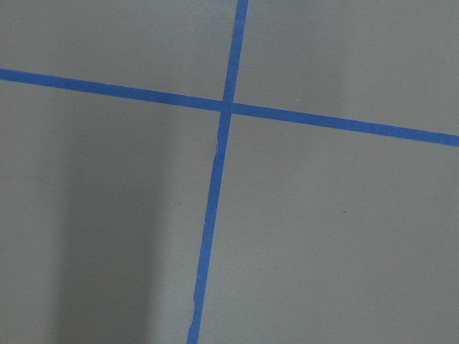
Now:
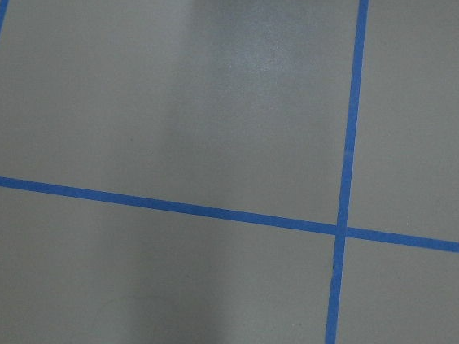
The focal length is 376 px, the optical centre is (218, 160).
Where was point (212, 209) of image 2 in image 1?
[87, 83]
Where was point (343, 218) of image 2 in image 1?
[230, 93]
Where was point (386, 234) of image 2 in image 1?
[275, 111]
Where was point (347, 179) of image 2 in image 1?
[236, 52]
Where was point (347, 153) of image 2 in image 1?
[237, 23]
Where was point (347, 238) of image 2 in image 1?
[232, 115]
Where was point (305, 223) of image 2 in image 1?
[189, 99]
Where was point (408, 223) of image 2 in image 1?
[298, 99]
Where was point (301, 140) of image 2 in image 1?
[187, 7]
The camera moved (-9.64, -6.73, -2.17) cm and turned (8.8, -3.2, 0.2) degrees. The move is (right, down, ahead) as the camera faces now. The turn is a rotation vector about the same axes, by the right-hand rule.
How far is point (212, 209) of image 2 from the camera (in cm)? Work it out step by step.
In image 1: (87, 83)
Lens distortion: small
Without the rotation = (87, 83) rotated by (-8.8, 3.2, -0.2) degrees = (112, 143)
Parallax in x = 112 - 212 = -100 px
Pixels from centre = 112 - 218 = -106 px
Depth = (focal length * move right - pixels from centre * move ahead) / parallax = (376 * (-9.64) - (-106) * (-2.17)) / (-100) = (-3624.64 - 230.02) / (-100) = -3854.66 / (-100) = 38.5 cm
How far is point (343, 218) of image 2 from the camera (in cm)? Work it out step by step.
In image 1: (230, 93)
Lens distortion: small
Without the rotation = (230, 93) rotated by (-8.8, 3.2, -0.2) degrees = (251, 151)
Parallax in x = 251 - 343 = -92 px
Pixels from centre = 251 - 218 = 33 px
Depth = (focal length * move right - pixels from centre * move ahead) / parallax = (376 * (-9.64) - 33 * (-2.17)) / (-92) = (-3624.64 - (-71.61)) / (-92) = -3553.03 / (-92) = 38.6 cm
